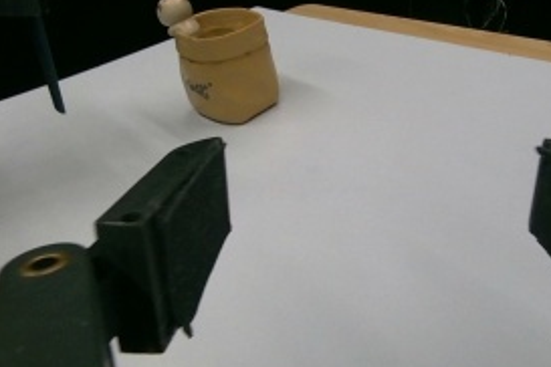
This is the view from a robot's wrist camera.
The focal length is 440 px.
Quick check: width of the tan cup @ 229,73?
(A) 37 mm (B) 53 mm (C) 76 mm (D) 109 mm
C
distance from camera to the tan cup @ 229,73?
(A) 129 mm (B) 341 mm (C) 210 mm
B
